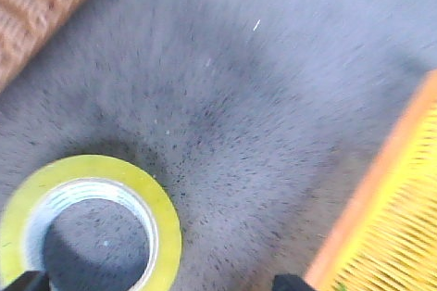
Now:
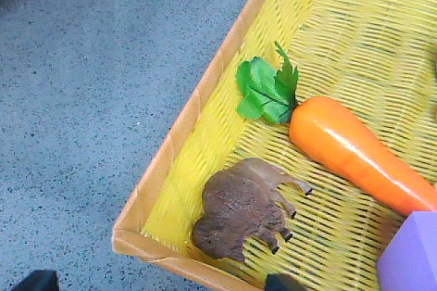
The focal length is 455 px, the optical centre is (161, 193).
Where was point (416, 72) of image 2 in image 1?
out of view
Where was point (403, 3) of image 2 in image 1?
out of view
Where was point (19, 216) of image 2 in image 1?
out of view
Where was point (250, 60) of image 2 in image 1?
out of view
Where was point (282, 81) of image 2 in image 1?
out of view
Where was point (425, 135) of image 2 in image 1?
out of view
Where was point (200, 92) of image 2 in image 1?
out of view
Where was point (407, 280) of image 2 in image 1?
out of view
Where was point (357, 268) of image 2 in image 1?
out of view
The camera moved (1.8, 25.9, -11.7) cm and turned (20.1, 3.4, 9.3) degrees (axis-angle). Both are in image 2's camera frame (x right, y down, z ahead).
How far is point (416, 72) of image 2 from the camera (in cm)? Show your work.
In image 1: out of view, so can't triangulate
Estimated depth ≈ 41.7 cm
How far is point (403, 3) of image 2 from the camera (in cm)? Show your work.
In image 1: out of view, so can't triangulate
Estimated depth ≈ 43.7 cm
